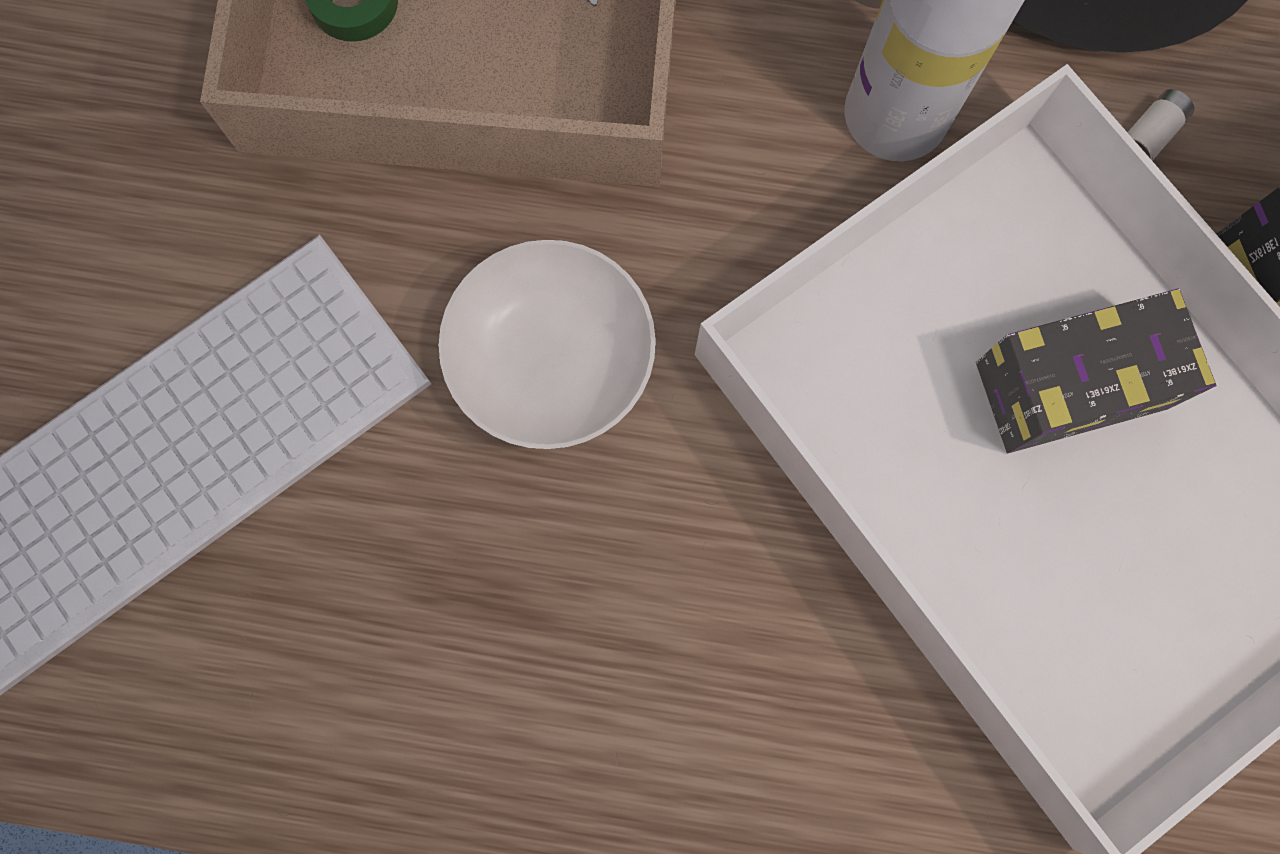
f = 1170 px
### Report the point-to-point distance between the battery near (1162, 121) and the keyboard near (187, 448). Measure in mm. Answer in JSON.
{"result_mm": 699}

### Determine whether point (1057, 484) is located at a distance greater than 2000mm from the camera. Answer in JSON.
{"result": false}

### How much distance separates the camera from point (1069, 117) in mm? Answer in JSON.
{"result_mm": 794}

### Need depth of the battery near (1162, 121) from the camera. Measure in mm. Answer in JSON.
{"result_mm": 815}

